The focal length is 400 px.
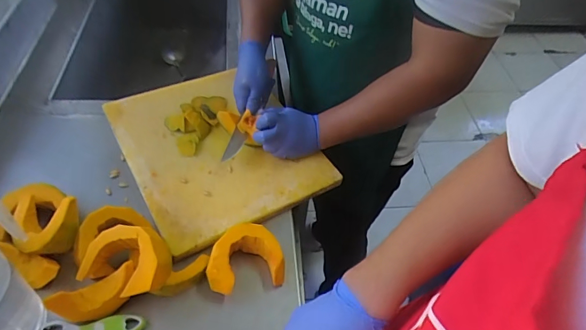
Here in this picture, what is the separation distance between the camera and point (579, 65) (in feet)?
1.12

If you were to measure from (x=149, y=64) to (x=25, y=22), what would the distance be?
63.9 centimetres

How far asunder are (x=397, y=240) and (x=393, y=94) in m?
0.34

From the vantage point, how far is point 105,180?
73.7cm

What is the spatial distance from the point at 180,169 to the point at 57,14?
641mm

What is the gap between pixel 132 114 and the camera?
0.82 meters

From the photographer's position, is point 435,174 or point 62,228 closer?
point 62,228

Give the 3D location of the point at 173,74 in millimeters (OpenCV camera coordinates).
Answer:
(-487, -368, 1606)

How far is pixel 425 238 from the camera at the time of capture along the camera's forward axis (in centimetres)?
41.2

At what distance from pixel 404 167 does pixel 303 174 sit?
31.0cm

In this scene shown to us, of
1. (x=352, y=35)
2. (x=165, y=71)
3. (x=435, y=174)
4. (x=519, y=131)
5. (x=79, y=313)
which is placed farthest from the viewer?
(x=435, y=174)

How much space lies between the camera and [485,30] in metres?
0.60

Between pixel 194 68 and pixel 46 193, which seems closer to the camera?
pixel 46 193

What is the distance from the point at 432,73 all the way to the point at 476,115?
1930mm

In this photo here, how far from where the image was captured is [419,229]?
16.39 inches

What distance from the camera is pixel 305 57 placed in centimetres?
81.1

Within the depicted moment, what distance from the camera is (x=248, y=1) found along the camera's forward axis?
3.322 ft

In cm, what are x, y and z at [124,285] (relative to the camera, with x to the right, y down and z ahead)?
(-23.6, 17.0, 55.5)

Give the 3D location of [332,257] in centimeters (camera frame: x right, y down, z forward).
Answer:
(12.8, 29.9, 127.6)

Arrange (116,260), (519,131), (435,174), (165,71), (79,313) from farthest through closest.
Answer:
(435,174), (165,71), (116,260), (79,313), (519,131)

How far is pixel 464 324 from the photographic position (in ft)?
0.87

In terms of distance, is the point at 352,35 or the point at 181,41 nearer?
the point at 352,35

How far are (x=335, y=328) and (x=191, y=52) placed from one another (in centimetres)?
148.4
